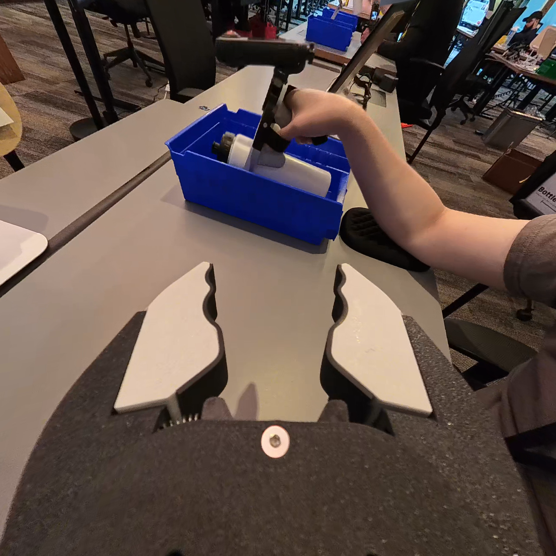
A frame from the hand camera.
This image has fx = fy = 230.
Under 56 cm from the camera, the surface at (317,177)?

Yes.

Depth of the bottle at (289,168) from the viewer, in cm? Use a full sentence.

In camera coordinates, the bottle at (289,168) has a depth of 42.0 cm.

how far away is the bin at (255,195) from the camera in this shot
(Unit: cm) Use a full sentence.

The z-distance from the camera to the bin at (255,195) is 37.6 cm.

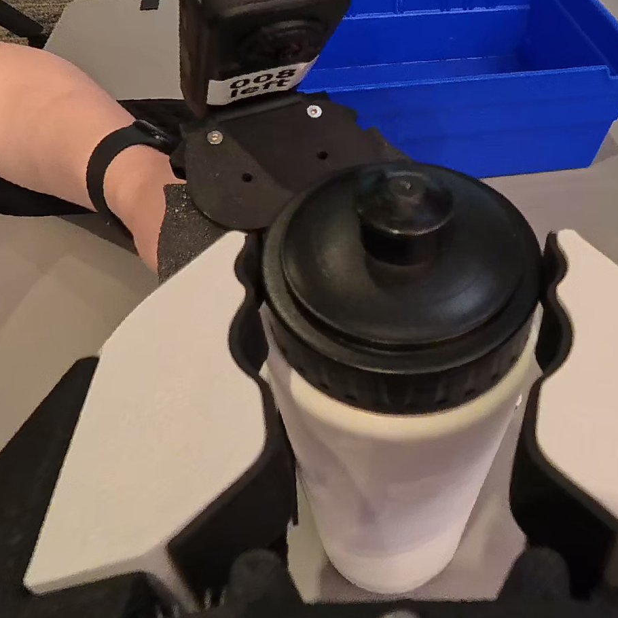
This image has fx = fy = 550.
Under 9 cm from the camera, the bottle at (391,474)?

No.

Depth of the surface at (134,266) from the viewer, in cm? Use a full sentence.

In camera coordinates, the surface at (134,266) has a depth of 40.9 cm.

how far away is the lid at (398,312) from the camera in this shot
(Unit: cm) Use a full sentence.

The z-distance from the camera to the lid at (398,312) is 11.2 cm.

